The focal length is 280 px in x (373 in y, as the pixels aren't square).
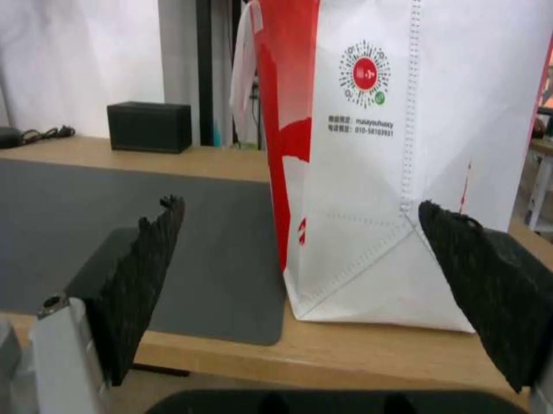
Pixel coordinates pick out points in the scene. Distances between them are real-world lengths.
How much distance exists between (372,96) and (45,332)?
24.8cm

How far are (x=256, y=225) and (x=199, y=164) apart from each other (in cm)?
32.1

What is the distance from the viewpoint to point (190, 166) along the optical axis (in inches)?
28.64

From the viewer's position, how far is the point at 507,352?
0.080 meters

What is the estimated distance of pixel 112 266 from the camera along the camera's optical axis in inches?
3.10

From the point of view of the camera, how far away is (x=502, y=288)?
0.081 meters

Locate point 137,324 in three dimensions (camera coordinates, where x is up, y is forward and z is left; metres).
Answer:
(-0.027, 0.087, 0.043)

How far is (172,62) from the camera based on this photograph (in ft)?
2.989

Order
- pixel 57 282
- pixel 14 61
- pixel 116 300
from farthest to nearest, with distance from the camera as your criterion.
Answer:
pixel 14 61
pixel 57 282
pixel 116 300

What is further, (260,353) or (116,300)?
(260,353)

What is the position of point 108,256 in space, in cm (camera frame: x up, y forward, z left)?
(-1.0, 8.2, 5.0)

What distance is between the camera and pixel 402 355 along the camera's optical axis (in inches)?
11.07

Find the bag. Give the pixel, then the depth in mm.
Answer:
(368, 172), 258 mm

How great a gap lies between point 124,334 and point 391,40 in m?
0.254

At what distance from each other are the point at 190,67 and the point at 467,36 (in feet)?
3.177

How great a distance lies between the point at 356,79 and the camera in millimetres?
246

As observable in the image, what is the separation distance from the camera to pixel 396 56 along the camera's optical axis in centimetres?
24.0

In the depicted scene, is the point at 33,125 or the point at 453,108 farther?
the point at 33,125
